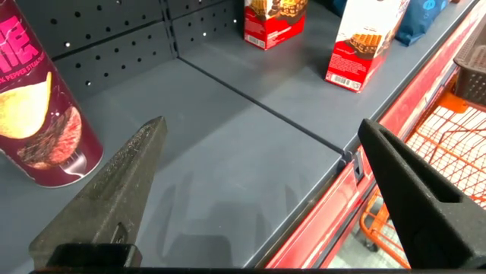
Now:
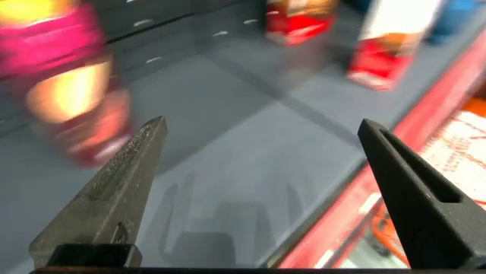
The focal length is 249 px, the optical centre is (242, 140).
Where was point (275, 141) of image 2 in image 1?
[251, 147]
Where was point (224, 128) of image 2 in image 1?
[199, 135]
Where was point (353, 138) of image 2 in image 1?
[329, 141]
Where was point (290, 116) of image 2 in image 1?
[266, 121]
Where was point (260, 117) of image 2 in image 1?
[237, 123]
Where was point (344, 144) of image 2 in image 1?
[320, 148]
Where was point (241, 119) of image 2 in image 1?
[217, 125]
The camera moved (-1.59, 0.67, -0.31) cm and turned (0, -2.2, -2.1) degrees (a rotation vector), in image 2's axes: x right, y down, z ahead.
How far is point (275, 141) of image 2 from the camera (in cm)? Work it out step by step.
Same point in image 1: (251, 147)
Lens distortion: small
With the camera's turn undone = (251, 147) rotated by (0, 2.2, 2.1) degrees = (260, 148)
Disparity in x = 260 - 275 = -15 px
Pixels from centre = 260 - 242 = 18 px
Depth = (focal length * move right - pixels from centre * move ahead) / disparity = (249 * (-1.59) - 18 * (-0.31)) / (-15) = (-395.91 - (-5.58)) / (-15) = -390.33 / (-15) = 26.0 cm
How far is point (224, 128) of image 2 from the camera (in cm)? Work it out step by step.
Same point in image 1: (199, 135)
Lens distortion: small
With the camera's turn undone = (199, 135) rotated by (0, 2.2, 2.1) degrees = (209, 134)
Disparity in x = 209 - 224 = -15 px
Pixels from centre = 209 - 242 = -33 px
Depth = (focal length * move right - pixels from centre * move ahead) / disparity = (249 * (-1.59) - (-33) * (-0.31)) / (-15) = (-395.91 - 10.23) / (-15) = -406.14 / (-15) = 27.1 cm
